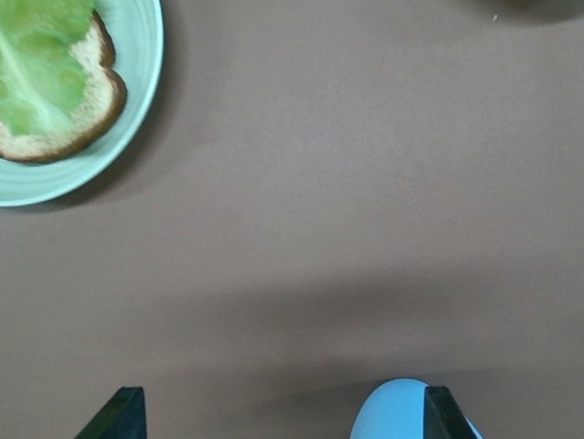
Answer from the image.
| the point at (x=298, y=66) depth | 29.3 cm. |
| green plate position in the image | (x=143, y=31) |
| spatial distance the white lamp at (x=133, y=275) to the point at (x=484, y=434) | Not found. |
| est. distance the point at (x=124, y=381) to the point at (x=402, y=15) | 29.1 cm. |
